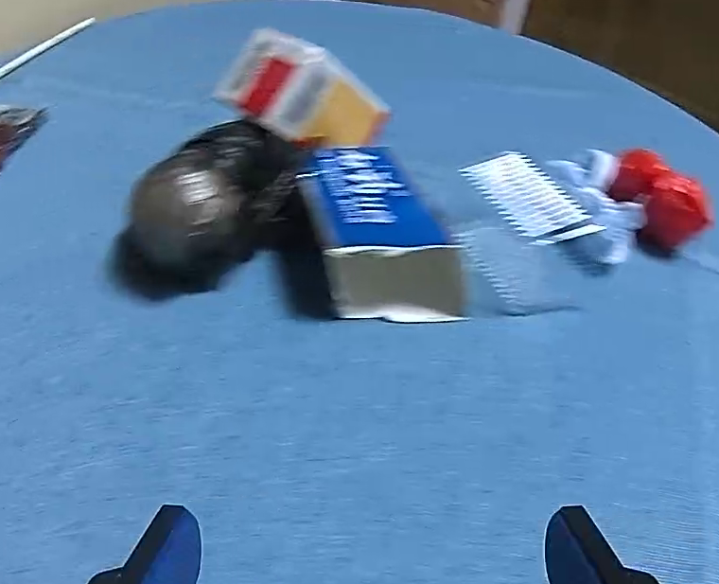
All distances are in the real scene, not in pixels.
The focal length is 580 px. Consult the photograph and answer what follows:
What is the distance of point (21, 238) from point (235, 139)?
0.124 m

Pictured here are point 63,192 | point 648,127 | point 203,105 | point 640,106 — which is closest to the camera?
point 63,192

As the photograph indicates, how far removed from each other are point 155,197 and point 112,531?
0.425 ft

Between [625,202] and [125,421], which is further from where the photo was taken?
[625,202]

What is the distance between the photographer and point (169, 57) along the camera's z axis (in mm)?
470

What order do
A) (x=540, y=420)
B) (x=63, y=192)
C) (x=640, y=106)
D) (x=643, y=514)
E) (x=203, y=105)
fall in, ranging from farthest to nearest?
(x=640, y=106) → (x=203, y=105) → (x=63, y=192) → (x=540, y=420) → (x=643, y=514)

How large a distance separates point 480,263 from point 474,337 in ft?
0.174

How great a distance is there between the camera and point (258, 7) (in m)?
0.614

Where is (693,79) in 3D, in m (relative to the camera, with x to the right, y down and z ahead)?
(1.479, -1.004, 2.181)

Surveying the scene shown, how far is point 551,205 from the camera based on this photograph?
0.322 meters

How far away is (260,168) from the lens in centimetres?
26.1

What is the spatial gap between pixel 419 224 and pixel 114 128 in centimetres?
24.4

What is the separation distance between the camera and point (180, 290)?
0.249 m

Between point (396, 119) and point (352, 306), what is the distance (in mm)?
210

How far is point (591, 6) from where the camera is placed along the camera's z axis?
2189 millimetres

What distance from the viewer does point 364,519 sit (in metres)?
0.179

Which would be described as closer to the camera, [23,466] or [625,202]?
[23,466]

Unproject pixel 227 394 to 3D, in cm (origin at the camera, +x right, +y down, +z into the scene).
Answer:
(-4.9, 3.7, 21.0)

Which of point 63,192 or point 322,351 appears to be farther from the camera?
point 63,192

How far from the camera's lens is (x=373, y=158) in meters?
0.276

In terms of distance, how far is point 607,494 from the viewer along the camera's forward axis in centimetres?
19.5

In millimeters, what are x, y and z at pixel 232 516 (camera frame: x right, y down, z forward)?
(-41, 71, 174)

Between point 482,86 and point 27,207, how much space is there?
37.6 cm
